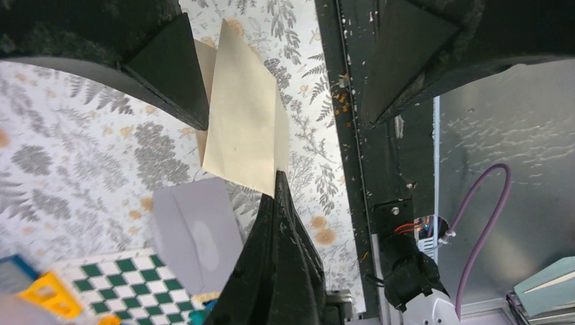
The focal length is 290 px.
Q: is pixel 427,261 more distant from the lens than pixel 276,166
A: Yes.
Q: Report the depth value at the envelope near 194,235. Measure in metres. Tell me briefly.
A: Seen from the camera, the envelope near 194,235 lies at a depth of 0.524m.
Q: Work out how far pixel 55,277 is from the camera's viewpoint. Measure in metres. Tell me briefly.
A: The range from the camera to pixel 55,277 is 0.598m.
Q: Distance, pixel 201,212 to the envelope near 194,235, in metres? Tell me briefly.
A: Between pixel 201,212 and the envelope near 194,235, the distance is 0.047m.
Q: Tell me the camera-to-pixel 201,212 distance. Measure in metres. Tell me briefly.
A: Along the camera's viewing axis, pixel 201,212 is 0.516m out.
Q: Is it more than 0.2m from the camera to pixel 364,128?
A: Yes.
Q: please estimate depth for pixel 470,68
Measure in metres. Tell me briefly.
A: Looking through the camera, pixel 470,68 is about 0.074m away.
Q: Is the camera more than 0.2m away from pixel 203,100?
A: No.
